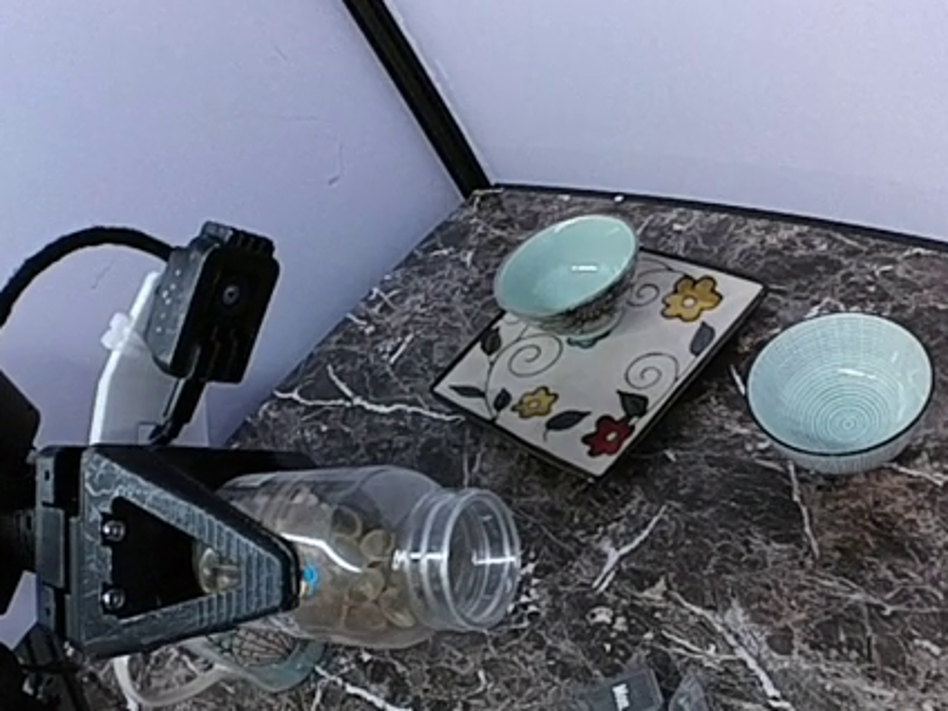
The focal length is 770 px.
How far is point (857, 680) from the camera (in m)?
0.348
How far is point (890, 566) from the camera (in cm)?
37.6
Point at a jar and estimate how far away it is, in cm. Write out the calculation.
Location: (405, 560)
Opposite edges: (370, 468), (370, 647)
Size in pixels = 647 - 468 = 179 px
Real size: about 4.8 cm
Distance = focal length * real size / size in pixels = 770 * 4.8 / 179 = 20.6 cm
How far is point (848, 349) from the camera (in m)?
0.427
